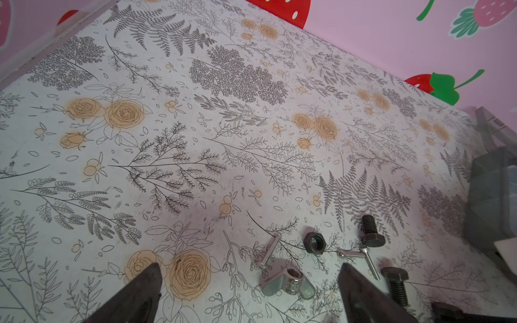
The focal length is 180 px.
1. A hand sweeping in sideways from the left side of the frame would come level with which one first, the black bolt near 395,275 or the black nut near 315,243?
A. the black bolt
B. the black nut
B.
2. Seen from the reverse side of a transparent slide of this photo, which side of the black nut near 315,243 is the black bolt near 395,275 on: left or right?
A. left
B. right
A.
